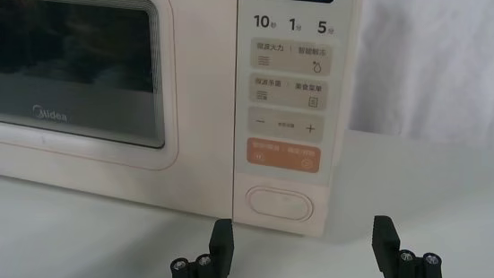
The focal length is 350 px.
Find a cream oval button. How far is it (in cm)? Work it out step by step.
Pixel: (288, 204)
Opposite edges: (247, 198), (312, 209)
Size in the image = sqrt((312 - 247)^2 + (209 - 198)^2) = 66 px
True size ≈ 5.5 cm
Depth = focal length * true size / size in the image = 350 * 5.5 / 66 = 29.2 cm
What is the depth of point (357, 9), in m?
0.232
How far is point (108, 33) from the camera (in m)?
0.271
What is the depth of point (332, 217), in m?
0.349
